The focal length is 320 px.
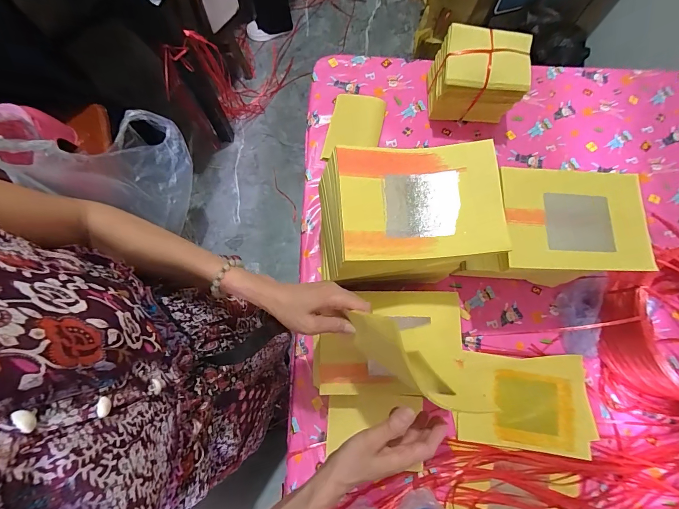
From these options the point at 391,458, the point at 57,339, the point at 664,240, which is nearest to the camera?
the point at 57,339

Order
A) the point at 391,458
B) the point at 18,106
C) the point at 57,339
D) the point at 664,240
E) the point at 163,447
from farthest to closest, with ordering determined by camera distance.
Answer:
the point at 18,106 > the point at 664,240 > the point at 391,458 > the point at 163,447 > the point at 57,339

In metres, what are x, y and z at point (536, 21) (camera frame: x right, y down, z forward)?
(0.650, -0.766, 1.071)

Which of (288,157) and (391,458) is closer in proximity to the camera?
(391,458)

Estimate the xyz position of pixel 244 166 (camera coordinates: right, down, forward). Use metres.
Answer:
(-0.439, -0.406, 1.492)

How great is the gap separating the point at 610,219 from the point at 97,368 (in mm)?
661

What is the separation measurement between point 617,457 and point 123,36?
2.287 metres

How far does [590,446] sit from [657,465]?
0.110 meters

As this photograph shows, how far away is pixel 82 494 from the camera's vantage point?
0.186 metres

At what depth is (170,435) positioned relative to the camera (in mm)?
276

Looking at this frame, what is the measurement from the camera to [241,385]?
439 mm

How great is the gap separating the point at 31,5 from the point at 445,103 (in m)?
1.889

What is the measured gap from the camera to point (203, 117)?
4.514 feet

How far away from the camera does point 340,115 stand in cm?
71.6

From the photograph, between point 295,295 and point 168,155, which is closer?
point 295,295

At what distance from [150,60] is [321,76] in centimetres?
142.0

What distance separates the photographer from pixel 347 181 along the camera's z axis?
1.436ft

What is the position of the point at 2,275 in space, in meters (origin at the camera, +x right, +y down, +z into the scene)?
(-0.209, 0.013, 0.201)

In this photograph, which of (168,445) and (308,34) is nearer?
(168,445)

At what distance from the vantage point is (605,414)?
0.613m

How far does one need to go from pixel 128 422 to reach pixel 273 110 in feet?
5.021

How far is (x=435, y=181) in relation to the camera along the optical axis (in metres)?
0.461

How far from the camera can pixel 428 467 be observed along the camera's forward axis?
1.904 feet
